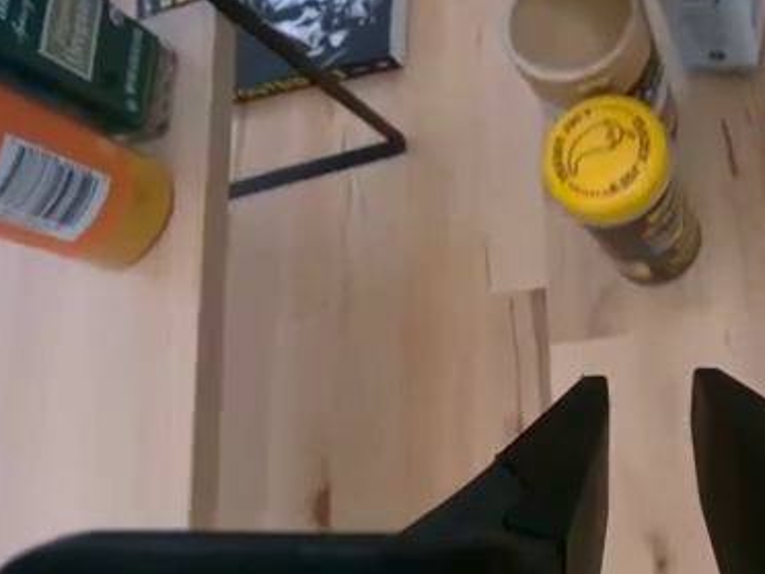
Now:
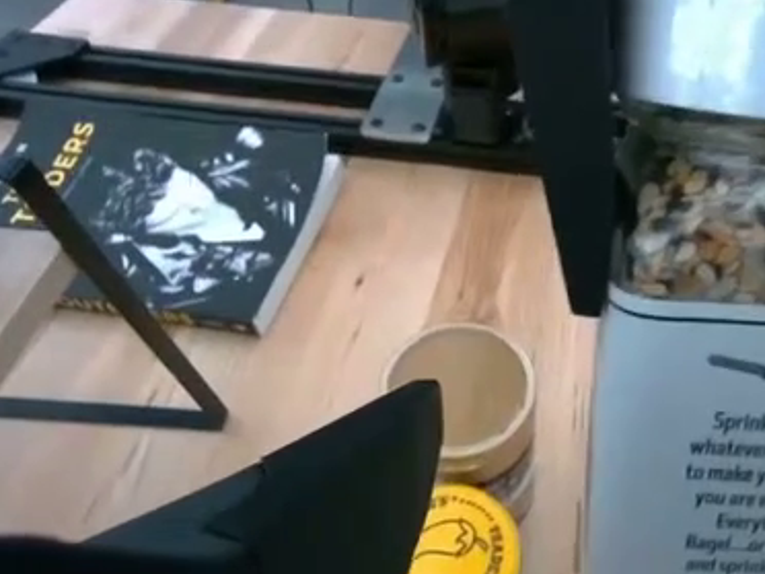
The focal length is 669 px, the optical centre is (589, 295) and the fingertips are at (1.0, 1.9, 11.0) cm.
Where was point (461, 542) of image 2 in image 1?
[611, 136]
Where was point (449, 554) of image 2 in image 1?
[604, 148]
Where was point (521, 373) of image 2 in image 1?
out of view
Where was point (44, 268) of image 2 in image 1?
[213, 32]
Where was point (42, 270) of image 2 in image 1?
[212, 35]
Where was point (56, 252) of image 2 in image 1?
[214, 12]
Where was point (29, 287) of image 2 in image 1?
[210, 51]
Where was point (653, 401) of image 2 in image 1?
out of view
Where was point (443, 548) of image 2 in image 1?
[598, 145]
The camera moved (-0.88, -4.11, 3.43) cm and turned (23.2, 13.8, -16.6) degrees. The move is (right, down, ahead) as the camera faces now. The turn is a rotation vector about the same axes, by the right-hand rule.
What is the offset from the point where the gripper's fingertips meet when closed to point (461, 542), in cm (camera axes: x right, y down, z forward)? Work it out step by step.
Match in image 1: (611, 136)
Lens distortion: small
Corrected for the turn = (611, 136) rotated by (-23.2, -13.8, 16.6) degrees = (454, 397)
Parallax in y = 397 - 542 = -145 px
Pixels from centre = 397 - 295 = 102 px
Depth = (focal length × move down - pixels from centre × move ahead) / parallax = (669 × (-4.11) - 102 × 3.43) / (-145) = (-2749.59 - 349.86) / (-145) = -3099.45 / (-145) = 21.4 cm
Right of the camera = (x - centre x) × depth / focal length = (461 - 589) × 21.4 / 669 = -4.1 cm
Down from the camera = (y - centre y) × depth / focal length = (542 - 295) × 21.4 / 669 = 7.9 cm
From the fingertips = (right, down, depth) - fingertips = (-4.1, 7.9, 21.4) - (1.0, 1.9, 11.0) = (-5.1, 6.0, 10.4) cm
Would closing now pinch that exact spot? no
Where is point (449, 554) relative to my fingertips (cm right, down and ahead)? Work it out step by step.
Match in image 1: (604, 148)
Lens distortion: small
Corrected for the turn = (604, 148) rotated by (-23.2, -13.8, 16.6) degrees = (443, 407)
Parallax in y = 407 - 554 = -147 px
Pixels from centre = 407 - 295 = 112 px
Depth = (focal length × move down - pixels from centre × move ahead) / parallax = (669 × (-4.11) - 112 × 3.43) / (-147) = (-2749.59 - 384.16) / (-147) = -3133.75 / (-147) = 21.3 cm
Right of the camera = (x - centre x) × depth / focal length = (449 - 589) × 21.3 / 669 = -4.5 cm
Down from the camera = (y - centre y) × depth / focal length = (554 - 295) × 21.3 / 669 = 8.2 cm
From the fingertips = (right, down, depth) - fingertips = (-4.5, 8.2, 21.3) - (1.0, 1.9, 11.0) = (-5.5, 6.3, 10.3) cm
Would closing now pinch that exact spot? no
